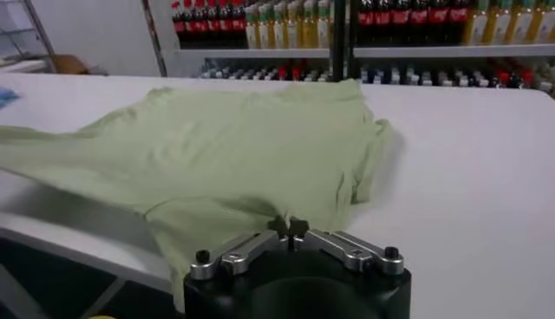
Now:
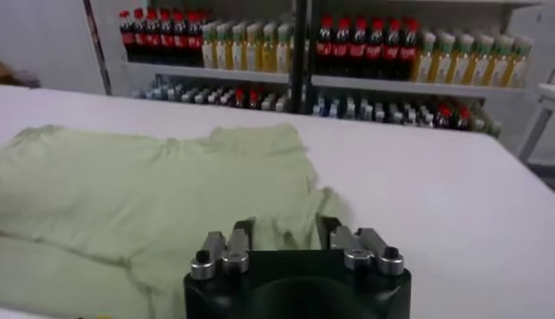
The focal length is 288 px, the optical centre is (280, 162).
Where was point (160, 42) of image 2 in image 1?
[208, 27]
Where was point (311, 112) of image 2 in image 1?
hidden
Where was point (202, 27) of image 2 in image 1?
[245, 9]
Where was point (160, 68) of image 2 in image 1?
[209, 52]
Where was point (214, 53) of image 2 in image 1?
[257, 33]
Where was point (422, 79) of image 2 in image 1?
[476, 41]
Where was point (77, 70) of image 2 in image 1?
[138, 62]
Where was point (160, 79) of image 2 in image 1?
[209, 63]
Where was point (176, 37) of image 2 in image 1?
[221, 21]
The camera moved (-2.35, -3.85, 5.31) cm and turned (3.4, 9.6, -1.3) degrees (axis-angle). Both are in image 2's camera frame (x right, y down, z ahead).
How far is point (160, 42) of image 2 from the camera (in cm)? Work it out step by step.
Same point in image 1: (208, 27)
Lens distortion: small
With the camera's turn undone = (208, 27) rotated by (-3.4, -9.6, 1.3) degrees = (160, 38)
Shift in y = 38 - 42 = -4 px, too small to triangulate
Estimated depth ~ 139.7 cm
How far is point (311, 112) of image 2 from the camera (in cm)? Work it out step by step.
Same point in image 1: hidden, so can't triangulate
Estimated depth ~ 143.0 cm
